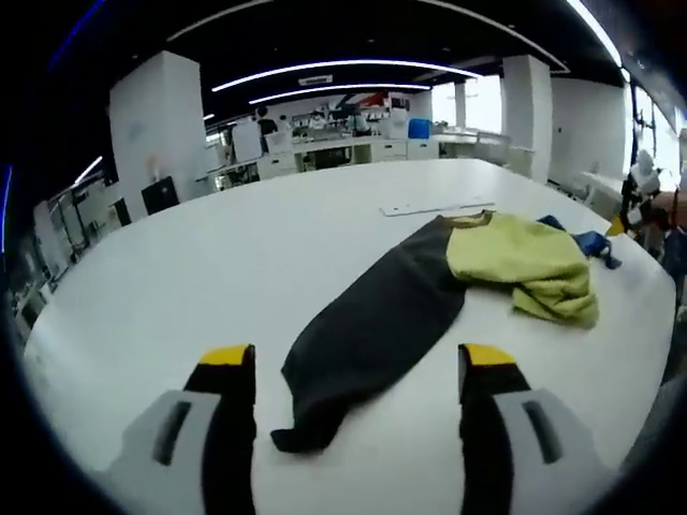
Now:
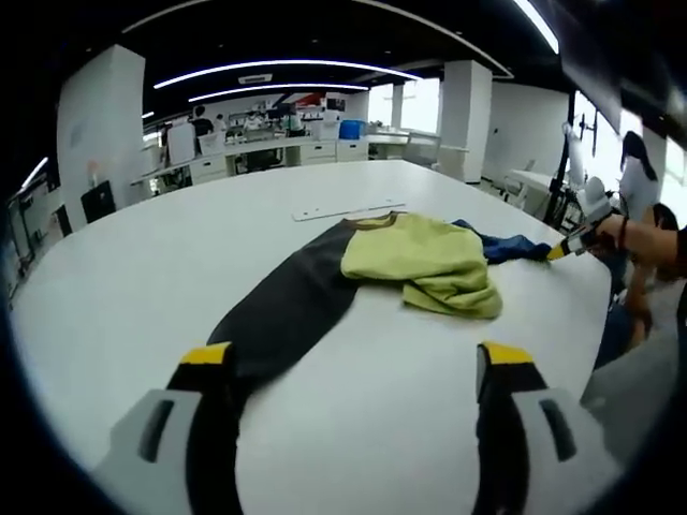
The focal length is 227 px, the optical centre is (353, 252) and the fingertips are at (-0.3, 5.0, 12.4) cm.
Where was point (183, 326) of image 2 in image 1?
[262, 323]
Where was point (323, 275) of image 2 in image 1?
[429, 275]
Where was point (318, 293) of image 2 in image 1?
[426, 294]
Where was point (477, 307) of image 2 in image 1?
[580, 314]
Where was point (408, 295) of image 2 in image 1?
[518, 300]
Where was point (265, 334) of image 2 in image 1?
[371, 337]
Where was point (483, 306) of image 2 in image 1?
[585, 313]
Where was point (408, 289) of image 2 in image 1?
[518, 293]
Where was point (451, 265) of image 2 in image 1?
[560, 268]
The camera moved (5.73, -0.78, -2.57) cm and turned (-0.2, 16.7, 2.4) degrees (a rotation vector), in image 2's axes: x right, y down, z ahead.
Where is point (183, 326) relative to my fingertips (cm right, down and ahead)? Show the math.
In image 1: (262, 323)
Lens distortion: too large to triangulate
Depth by eye ≈ 22.5 cm
Right of the camera ≈ -22.5 cm
Down from the camera ≈ 9.8 cm
Offset = (right, down, depth) − fingertips = (-22.5, 9.8, 22.5) − (-0.3, 5.0, 12.4) = (-22.2, 4.8, 10.1) cm
Between the fingers? no
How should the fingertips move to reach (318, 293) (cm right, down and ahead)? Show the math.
In image 1: (426, 294)
Lens distortion: too large to triangulate
Depth by eye ≈ 28.9 cm
Right of the camera ≈ -4.6 cm
Down from the camera ≈ 5.3 cm
Offset = (right, down, depth) − fingertips = (-4.6, 5.3, 28.9) − (-0.3, 5.0, 12.4) = (-4.3, 0.3, 16.5) cm
Between the fingers? no
